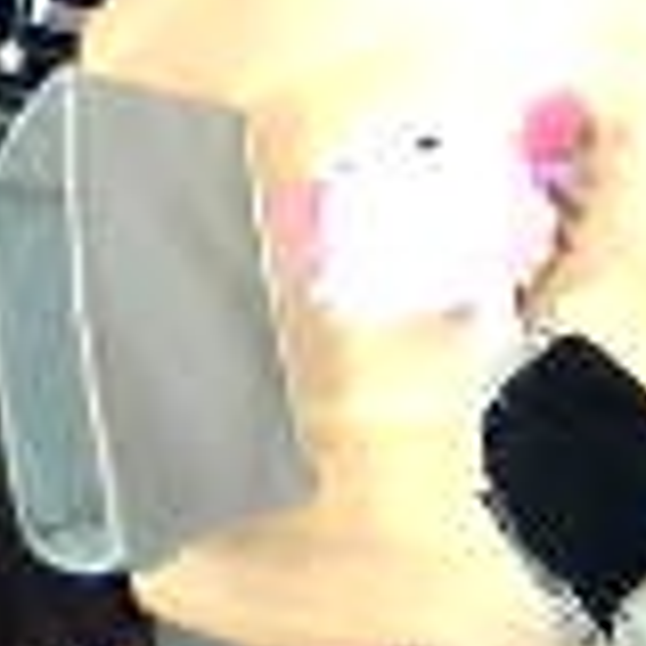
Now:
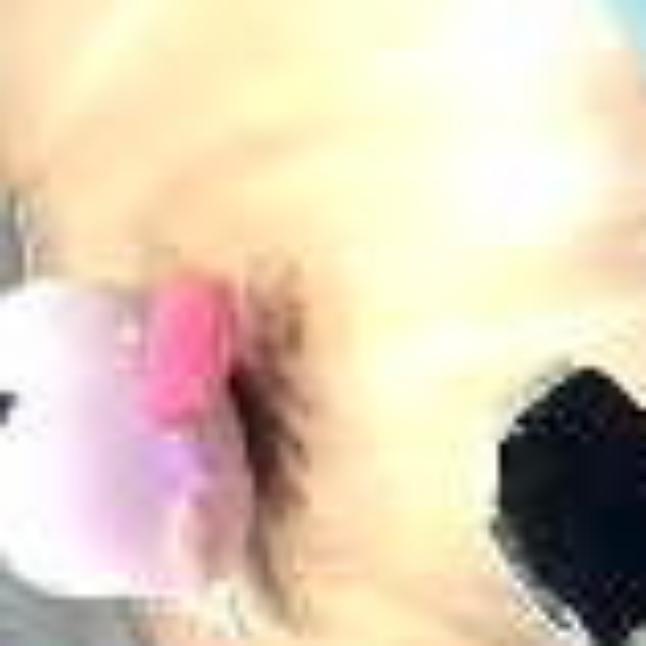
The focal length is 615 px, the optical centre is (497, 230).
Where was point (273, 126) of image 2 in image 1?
[583, 31]
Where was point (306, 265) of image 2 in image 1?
[602, 98]
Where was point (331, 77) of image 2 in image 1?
[627, 5]
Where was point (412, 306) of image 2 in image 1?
out of view
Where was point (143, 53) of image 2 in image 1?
out of view
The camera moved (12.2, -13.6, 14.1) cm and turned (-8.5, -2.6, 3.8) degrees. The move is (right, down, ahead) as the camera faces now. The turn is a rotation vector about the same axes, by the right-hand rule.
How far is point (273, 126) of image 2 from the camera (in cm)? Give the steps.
Match in image 1: (583, 31)
Lens distortion: too large to triangulate
Depth ≈ 17.7 cm
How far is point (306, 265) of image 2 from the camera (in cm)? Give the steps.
Match in image 1: (602, 98)
Lens distortion: small
With the camera's turn undone = (602, 98) rotated by (8.5, 2.6, -3.8) degrees = (624, -11)
Shift in x = 624 − 306 = 318 px
Pixels from centre = 624 − 497 = 127 px
Depth = (focal length × move right − pixels from centre × move ahead) ÷ shift = (615 × 12.2 − 127 × 14.1) ÷ 318 = (7503 − 1790.7) ÷ 318 = 5712.3 ÷ 318 = 18.0 cm
